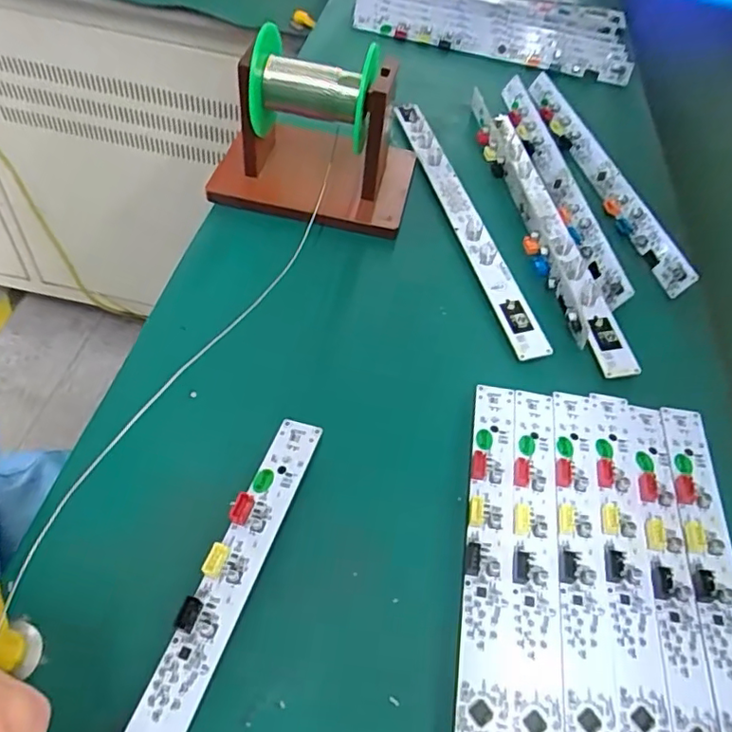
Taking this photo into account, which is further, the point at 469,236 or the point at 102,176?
the point at 102,176

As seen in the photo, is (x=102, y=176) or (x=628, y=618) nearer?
(x=628, y=618)

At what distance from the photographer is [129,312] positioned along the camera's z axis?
1167mm

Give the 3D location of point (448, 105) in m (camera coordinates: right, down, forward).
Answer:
(0.076, -0.241, 0.536)

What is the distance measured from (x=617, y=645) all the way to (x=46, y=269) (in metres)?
1.159

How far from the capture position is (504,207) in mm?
465

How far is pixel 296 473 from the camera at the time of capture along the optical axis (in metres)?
0.277

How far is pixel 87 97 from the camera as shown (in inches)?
33.03

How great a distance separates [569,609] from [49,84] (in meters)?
0.945

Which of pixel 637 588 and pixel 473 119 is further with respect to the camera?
pixel 473 119

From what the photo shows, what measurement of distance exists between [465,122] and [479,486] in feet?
1.210

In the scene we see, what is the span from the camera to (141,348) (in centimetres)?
33.2

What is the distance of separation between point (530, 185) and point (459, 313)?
0.505ft

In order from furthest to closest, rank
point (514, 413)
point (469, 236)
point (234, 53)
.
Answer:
1. point (234, 53)
2. point (469, 236)
3. point (514, 413)

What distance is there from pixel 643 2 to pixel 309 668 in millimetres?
1059

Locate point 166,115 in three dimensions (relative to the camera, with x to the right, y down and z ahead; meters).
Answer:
(-0.287, -0.361, 0.834)

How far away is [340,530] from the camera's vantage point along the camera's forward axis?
0.898 ft

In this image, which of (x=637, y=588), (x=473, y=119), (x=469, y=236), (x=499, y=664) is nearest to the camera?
(x=499, y=664)

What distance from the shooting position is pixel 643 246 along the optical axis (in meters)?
0.422

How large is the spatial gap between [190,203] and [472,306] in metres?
0.728

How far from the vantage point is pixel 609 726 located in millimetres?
225

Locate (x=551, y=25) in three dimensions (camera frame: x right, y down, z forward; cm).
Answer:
(20.5, -37.6, 63.9)

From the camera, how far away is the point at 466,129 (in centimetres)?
52.3
